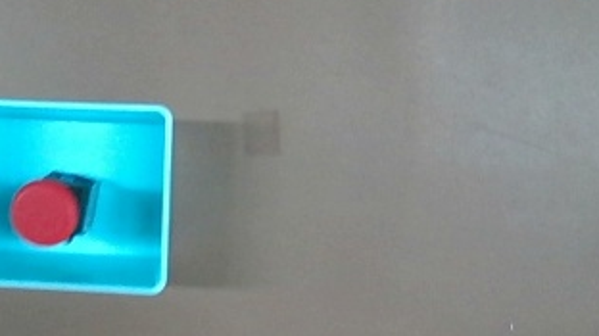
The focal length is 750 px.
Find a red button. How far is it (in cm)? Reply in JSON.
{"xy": [47, 214], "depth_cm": 42.5}
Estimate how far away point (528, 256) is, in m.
0.49
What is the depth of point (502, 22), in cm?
47.5
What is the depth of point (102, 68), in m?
0.49
